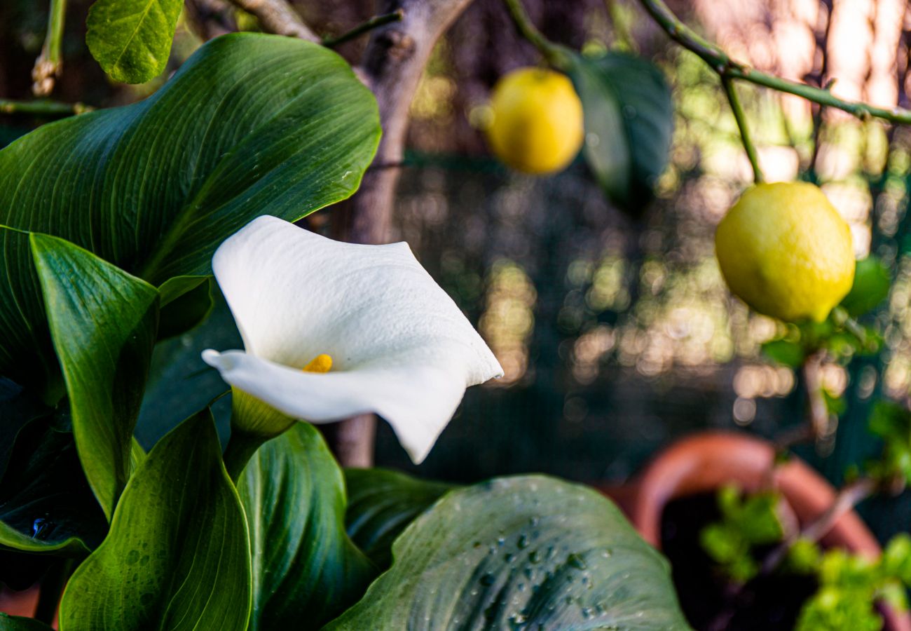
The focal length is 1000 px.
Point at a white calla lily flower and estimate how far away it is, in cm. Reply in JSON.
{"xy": [342, 334], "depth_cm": 38.3}
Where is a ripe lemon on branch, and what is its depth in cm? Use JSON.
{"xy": [786, 252], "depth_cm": 47.0}
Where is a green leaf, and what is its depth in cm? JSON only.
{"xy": [99, 354], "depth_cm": 37.9}
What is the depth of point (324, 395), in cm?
31.5
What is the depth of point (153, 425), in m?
0.517
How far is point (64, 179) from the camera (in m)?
0.433
